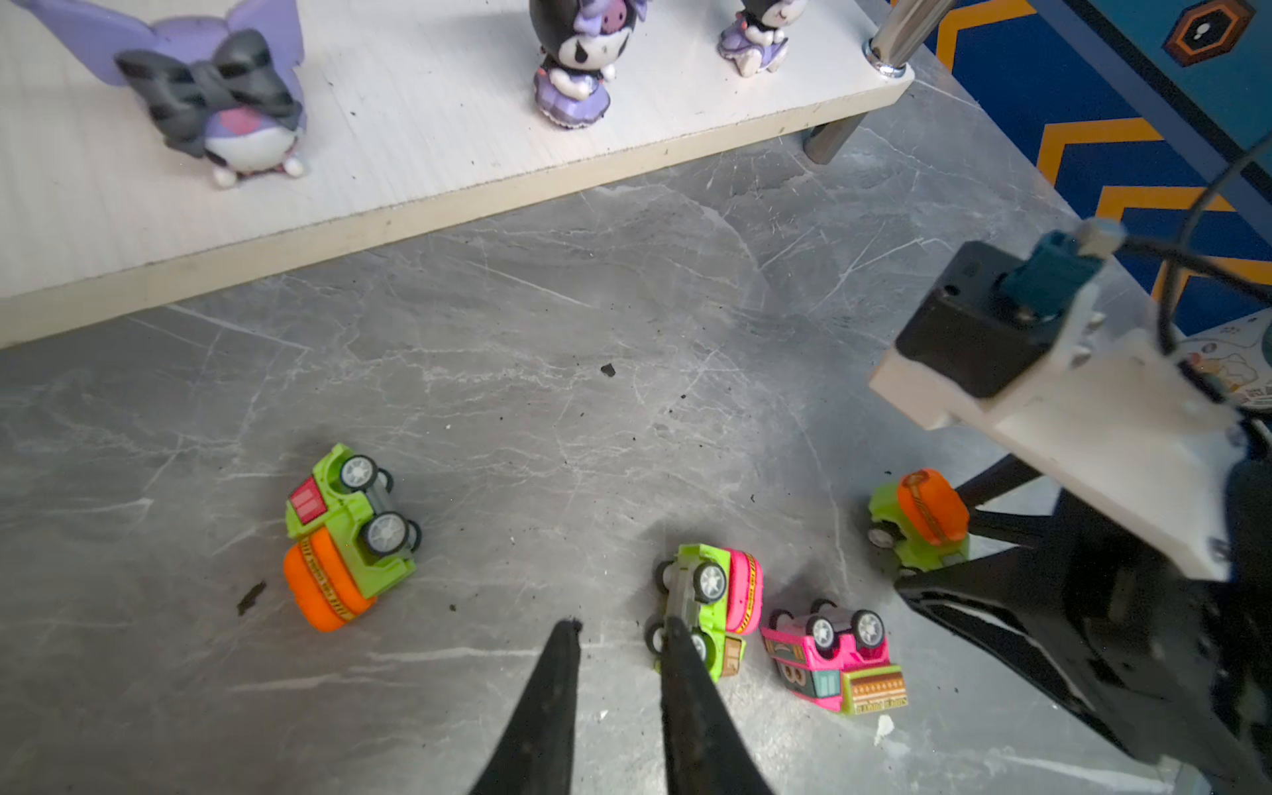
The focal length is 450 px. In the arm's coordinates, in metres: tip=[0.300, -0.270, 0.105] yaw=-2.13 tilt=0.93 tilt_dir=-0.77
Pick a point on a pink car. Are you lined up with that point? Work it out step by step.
Pink car: at (828, 647)
Going straight down, the gripper lands at: (551, 631)
Error right in the image ≈ 0.106 m
Error up in the image ≈ -0.007 m
Image right, in the arm's axes = (cos(yaw), sin(yaw)) = (cos(-2.13), sin(-2.13)) = (-0.531, -0.848)
Image up, in the arm's axes = (-sin(yaw), cos(yaw)) = (0.848, -0.531)
Move = error right × image right + error up × image up = 0.106 × (-0.531, -0.848) + (-0.007) × (0.848, -0.531) = (-0.062, -0.086) m
Target = tip + move = (0.300, -0.270) + (-0.062, -0.086) = (0.238, -0.356) m
Distance to move = √((-0.062)² + (-0.086)²) = 0.106 m
Lined up (within 0.02 m)? 0.106 ≥ 0.02, so no
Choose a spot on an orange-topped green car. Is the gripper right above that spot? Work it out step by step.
Orange-topped green car: at (351, 556)
Going straight down, the gripper lands at: (551, 631)
Error right in the image ≈ -0.070 m
Error up in the image ≈ 0.022 m
Image right, in the arm's axes = (cos(yaw), sin(yaw)) = (cos(-2.13), sin(-2.13)) = (-0.531, -0.848)
Image up, in the arm's axes = (-sin(yaw), cos(yaw)) = (0.848, -0.531)
Move = error right × image right + error up × image up = -0.070 × (-0.531, -0.848) + 0.022 × (0.848, -0.531) = (0.056, 0.048) m
Target = tip + move = (0.300, -0.270) + (0.056, 0.048) = (0.356, -0.222) m
Distance to move = √(0.056² + 0.048²) = 0.074 m
Lined up (within 0.02 m)? 0.074 ≥ 0.02, so no
